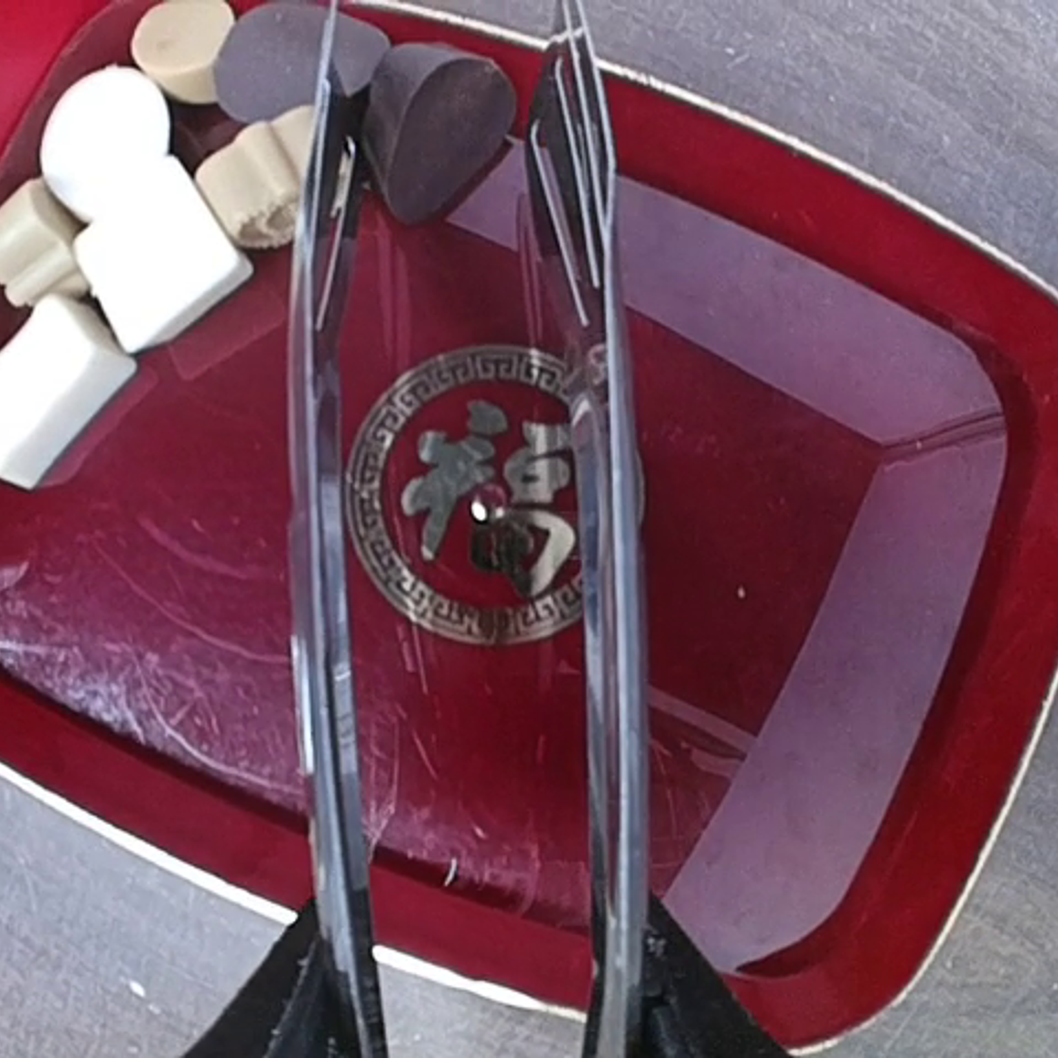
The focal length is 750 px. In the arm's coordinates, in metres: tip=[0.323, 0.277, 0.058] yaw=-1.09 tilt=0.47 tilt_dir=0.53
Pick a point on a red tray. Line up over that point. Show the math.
Red tray: at (878, 428)
Going straight down, the gripper lands at: (487, 817)
Error right in the picture ≈ 0.082 m
Error up in the picture ≈ 0.075 m
Picture right, in the arm's axes = (cos(yaw), sin(yaw)) = (cos(-1.09), sin(-1.09)) = (0.462, -0.887)
Picture up, in the arm's axes = (-sin(yaw), cos(yaw)) = (0.887, 0.462)
Move = error right × picture right + error up × picture up = 0.082 × (0.462, -0.887) + 0.075 × (0.887, 0.462) = (0.104, -0.038) m
Goal = tip + move = (0.323, 0.277) + (0.104, -0.038) = (0.427, 0.239) m
Distance to move = √(0.104² + (-0.038)²) = 0.111 m
Lined up before moving (within 0.02 m)? 0.111 ≥ 0.02, so no
